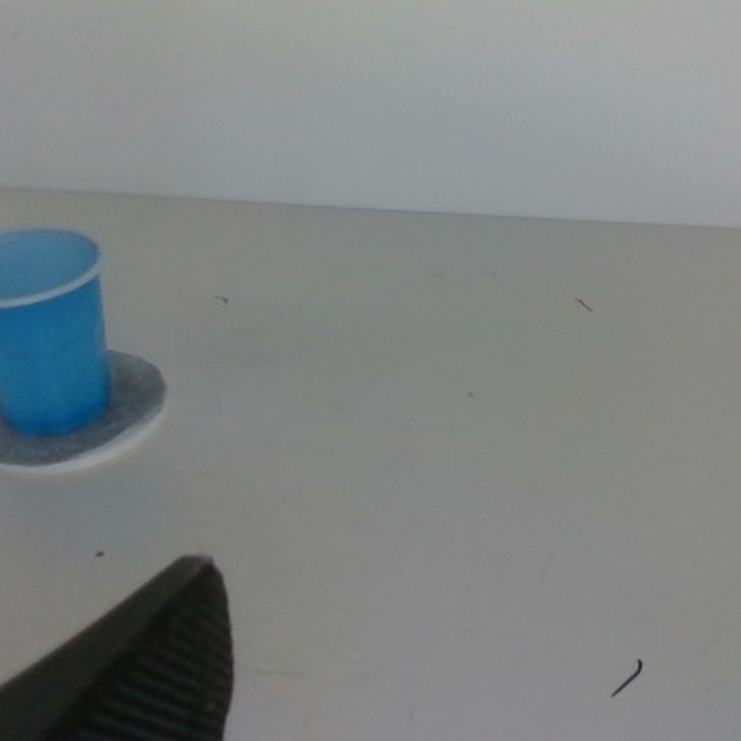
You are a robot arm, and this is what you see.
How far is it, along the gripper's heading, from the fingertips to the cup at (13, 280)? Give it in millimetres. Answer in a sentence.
Looking down the gripper's axis, the fingertips are behind the cup at (13, 280) by 296 mm.

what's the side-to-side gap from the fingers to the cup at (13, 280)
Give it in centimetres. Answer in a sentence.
The side-to-side move that centers the gripper on the cup at (13, 280) is 20.7 cm left.

